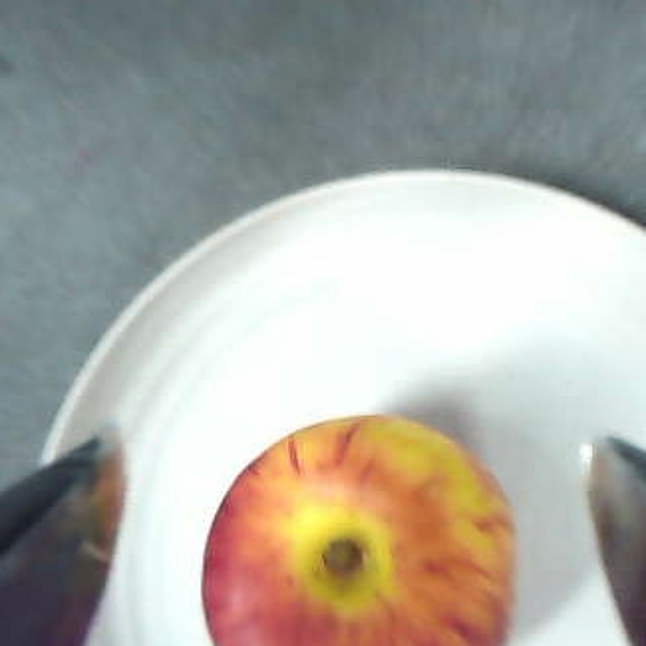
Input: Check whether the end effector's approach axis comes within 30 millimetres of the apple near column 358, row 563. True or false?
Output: false
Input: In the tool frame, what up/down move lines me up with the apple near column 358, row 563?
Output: down 46 millimetres
